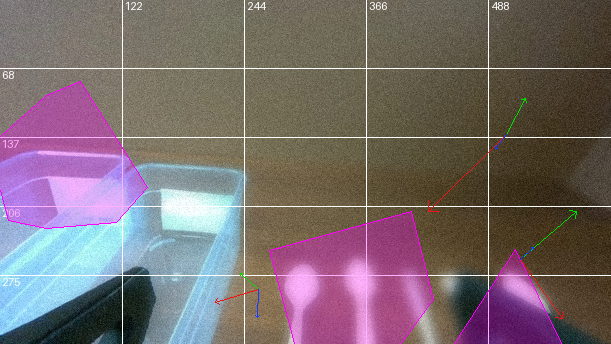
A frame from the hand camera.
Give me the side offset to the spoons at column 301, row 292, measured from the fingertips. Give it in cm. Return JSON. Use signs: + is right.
{"right_cm": -0.3}
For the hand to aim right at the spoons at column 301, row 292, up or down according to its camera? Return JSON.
{"answer": "down"}
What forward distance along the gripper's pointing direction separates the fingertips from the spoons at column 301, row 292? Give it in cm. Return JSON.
{"answer_cm": 16.8}
